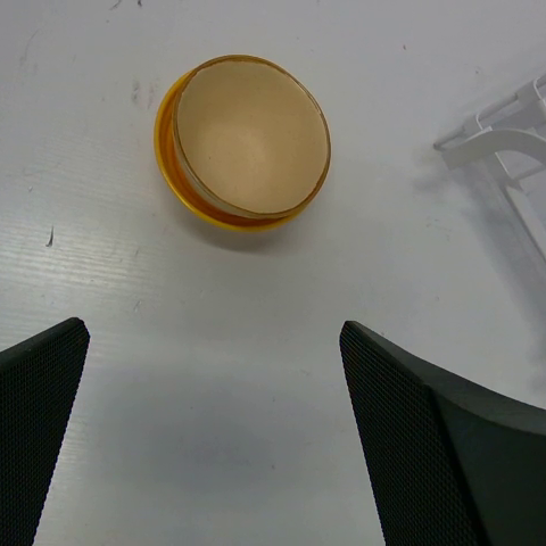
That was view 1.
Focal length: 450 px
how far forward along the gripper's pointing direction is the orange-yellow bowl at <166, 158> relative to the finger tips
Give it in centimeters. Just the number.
16.7
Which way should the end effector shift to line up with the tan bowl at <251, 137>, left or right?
right
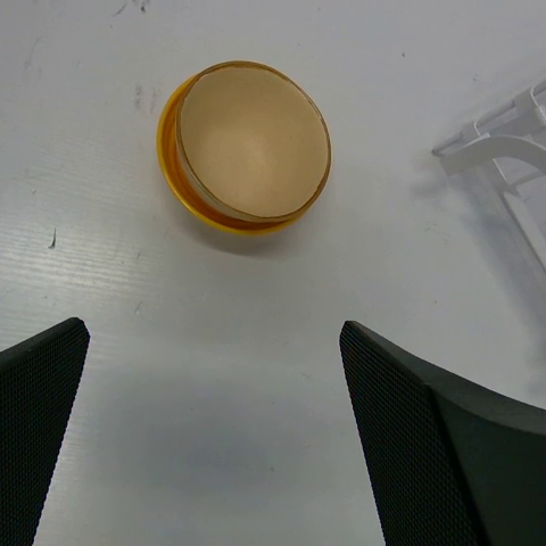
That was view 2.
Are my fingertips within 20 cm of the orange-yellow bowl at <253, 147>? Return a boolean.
False
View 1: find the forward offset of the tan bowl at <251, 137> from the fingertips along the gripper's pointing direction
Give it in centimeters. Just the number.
22.2
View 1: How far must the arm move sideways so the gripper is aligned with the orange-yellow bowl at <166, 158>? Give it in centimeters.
left: 3.8
